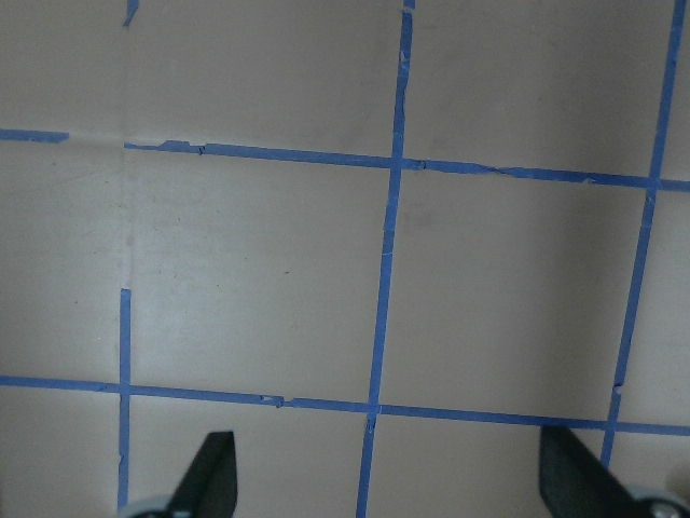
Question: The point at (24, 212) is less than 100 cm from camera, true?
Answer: yes

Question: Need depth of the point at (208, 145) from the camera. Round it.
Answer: It's about 46 cm away.

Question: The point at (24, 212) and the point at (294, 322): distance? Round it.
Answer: About 28 cm.

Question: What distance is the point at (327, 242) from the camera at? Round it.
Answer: 48 cm from the camera.

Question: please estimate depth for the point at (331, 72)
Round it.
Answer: Somewhere near 45 cm.

